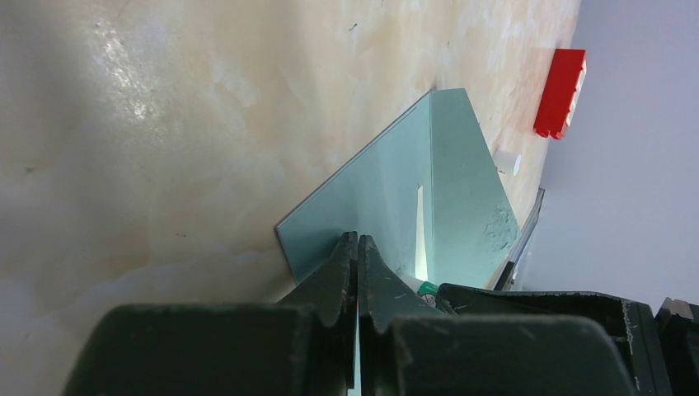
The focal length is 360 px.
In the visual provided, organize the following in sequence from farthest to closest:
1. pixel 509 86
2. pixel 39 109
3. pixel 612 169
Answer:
pixel 612 169 → pixel 509 86 → pixel 39 109

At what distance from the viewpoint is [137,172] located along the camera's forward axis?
0.077m

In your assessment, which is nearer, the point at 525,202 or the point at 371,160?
the point at 371,160

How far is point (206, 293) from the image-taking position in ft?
0.332

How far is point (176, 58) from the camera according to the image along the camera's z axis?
0.077 m

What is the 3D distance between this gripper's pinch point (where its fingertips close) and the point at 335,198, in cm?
2.3

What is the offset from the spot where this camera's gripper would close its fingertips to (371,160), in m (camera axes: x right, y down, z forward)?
(0.007, -0.035, 0.003)

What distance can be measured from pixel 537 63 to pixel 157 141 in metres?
0.393

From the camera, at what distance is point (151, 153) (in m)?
0.078

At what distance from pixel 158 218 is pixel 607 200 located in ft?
2.520

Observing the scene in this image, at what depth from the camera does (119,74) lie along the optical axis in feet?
0.227

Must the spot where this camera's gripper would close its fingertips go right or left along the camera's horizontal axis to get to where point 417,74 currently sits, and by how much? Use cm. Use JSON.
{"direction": "right", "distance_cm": 2.9}

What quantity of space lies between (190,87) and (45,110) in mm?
28

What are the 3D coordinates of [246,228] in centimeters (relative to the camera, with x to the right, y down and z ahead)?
(-3.3, 0.9, 10.7)

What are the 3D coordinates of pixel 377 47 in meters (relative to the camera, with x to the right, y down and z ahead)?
(0.009, -0.057, 0.135)

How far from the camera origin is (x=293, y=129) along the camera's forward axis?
0.112 metres

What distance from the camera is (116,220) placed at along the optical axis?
76 millimetres

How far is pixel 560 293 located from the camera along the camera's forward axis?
0.550 feet

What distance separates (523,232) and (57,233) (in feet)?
2.221

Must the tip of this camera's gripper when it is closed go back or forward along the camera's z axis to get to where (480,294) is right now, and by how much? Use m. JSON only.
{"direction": "forward", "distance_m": 0.036}

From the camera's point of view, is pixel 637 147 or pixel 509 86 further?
pixel 637 147

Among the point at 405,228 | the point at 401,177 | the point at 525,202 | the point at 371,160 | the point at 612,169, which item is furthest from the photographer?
the point at 612,169

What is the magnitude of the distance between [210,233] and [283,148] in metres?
0.033

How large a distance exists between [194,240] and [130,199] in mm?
21

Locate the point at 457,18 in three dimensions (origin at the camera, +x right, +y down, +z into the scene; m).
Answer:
(0.053, -0.094, 0.185)

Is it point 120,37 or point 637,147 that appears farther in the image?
point 637,147

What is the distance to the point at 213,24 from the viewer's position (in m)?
0.082
